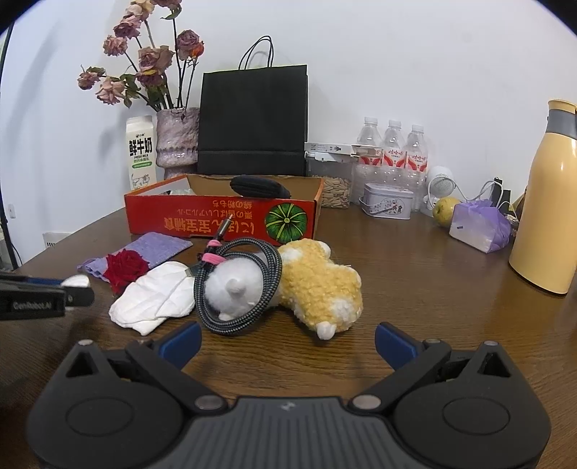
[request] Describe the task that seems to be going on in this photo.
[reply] A gripper seems to be set up to handle or sort soft toys and other items on a wooden table.
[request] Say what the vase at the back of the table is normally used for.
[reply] It is normally used to hold and display flowers.
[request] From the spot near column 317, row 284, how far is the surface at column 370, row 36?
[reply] approx. 69.2 cm
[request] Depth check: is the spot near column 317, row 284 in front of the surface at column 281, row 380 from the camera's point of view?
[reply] nope
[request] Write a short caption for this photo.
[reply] A dark wooden table holds soft toys, cloths and a cardboard box, with dried flowers and water bottles behind them.
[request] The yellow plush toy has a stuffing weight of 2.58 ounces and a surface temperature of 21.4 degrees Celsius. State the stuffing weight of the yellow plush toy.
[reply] The stuffing weight of the yellow plush toy is 2.58 ounces.
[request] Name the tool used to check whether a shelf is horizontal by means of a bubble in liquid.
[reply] A spirit level
